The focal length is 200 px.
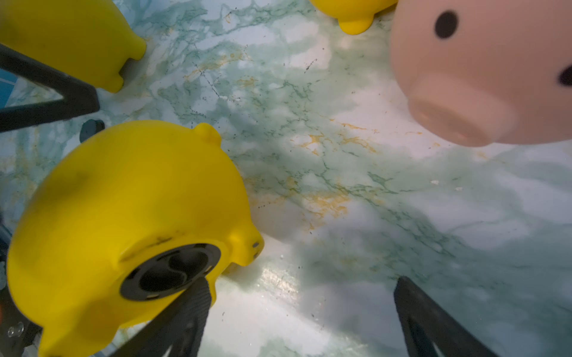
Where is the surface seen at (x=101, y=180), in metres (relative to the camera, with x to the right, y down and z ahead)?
(-0.084, 0.002, 0.085)

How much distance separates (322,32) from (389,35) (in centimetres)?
5.5

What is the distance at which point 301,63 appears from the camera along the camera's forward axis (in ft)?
0.578

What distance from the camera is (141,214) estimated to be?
0.083 meters

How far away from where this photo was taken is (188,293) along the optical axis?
8.8cm

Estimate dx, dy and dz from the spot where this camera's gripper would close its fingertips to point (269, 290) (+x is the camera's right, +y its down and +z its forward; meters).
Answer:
(-0.021, 0.029, 0.052)

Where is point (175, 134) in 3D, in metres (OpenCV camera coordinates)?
(-0.063, -0.020, 0.104)

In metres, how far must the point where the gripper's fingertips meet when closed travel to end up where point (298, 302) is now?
0.055

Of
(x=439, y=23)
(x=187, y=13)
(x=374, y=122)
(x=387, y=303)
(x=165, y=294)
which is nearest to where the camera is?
(x=439, y=23)

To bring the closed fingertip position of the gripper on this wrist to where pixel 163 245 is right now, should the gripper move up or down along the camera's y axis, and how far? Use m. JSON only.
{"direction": "up", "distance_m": 0.022}

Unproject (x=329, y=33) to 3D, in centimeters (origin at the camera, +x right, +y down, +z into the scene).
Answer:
(2.8, -11.4, 17.3)

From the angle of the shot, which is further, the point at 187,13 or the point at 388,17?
the point at 187,13

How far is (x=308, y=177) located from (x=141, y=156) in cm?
10.3

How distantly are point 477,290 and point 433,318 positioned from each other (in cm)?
7.4

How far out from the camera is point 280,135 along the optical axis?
0.553 feet

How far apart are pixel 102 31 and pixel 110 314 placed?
0.261 m

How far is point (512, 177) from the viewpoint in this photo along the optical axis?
117 millimetres

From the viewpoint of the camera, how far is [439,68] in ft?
0.257

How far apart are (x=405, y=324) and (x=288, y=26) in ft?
0.732

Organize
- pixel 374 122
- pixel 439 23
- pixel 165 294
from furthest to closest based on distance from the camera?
pixel 374 122
pixel 165 294
pixel 439 23

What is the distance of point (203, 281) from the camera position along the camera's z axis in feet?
0.317

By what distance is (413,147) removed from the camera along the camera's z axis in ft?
0.446

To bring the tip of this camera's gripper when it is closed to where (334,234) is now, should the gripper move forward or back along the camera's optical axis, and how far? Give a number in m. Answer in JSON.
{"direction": "forward", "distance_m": 0.045}

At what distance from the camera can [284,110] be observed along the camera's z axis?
0.566ft

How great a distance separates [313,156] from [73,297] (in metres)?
0.139

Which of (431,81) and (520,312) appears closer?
(431,81)
